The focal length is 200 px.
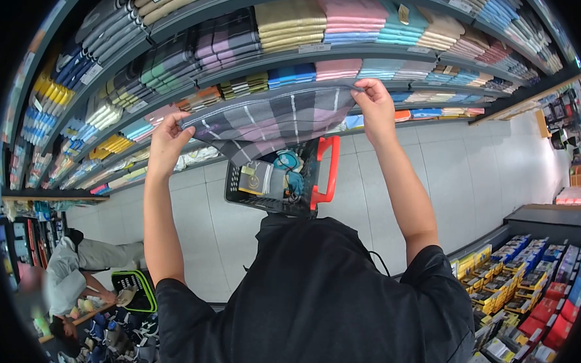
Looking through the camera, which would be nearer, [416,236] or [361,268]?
[361,268]

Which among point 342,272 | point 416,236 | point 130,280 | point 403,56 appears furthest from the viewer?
point 130,280

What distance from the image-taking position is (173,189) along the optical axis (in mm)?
1734

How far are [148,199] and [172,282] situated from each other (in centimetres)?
16.3

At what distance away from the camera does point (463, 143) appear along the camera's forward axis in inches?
58.70

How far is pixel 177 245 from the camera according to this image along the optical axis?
1.146 ft

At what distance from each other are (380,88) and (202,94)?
2.244 ft

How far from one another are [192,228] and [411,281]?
6.002ft

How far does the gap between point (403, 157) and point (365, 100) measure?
0.412 feet

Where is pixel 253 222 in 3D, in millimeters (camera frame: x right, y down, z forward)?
(-295, 327, 1554)

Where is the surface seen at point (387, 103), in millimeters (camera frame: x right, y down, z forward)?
(172, -143, 310)

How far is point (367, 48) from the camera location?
54.7cm

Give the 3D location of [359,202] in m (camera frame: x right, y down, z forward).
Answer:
(0.562, 0.168, 1.550)

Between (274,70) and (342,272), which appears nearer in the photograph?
(342,272)

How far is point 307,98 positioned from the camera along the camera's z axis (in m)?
0.346

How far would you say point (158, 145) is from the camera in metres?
0.287

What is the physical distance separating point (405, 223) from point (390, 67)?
2.334ft

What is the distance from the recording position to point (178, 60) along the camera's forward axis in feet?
1.406

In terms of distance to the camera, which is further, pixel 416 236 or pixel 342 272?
pixel 416 236

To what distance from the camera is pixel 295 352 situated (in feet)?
0.510

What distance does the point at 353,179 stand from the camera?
1.559 m

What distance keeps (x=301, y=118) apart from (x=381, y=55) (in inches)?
19.93

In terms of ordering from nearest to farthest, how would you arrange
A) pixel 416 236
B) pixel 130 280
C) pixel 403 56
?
pixel 416 236 → pixel 403 56 → pixel 130 280
